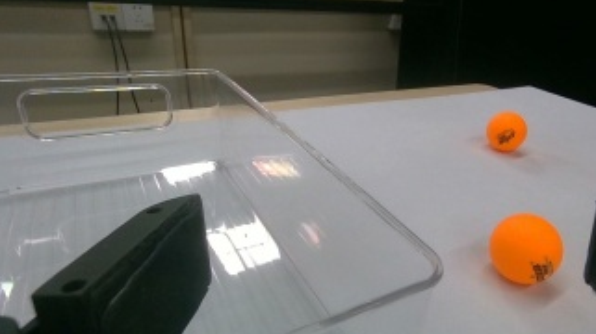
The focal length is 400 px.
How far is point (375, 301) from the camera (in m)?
0.108
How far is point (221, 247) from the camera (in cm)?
24.0
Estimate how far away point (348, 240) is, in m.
0.167
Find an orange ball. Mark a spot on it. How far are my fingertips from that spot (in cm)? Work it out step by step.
Where the fingertips would meet: at (391, 210), depth ≈ 11.4 cm
Orange ball: at (528, 245), depth ≈ 21.7 cm
Ahead = object depth - fingertip depth = 21.7 - 11.4 = 10.3 cm
Right of the fingertips ≈ 8.3 cm
Down from the fingertips ≈ 2.6 cm
Distance = √(ahead² + right² + down²) = √(10.3² + 8.3² + 2.6²) = 13.5 cm
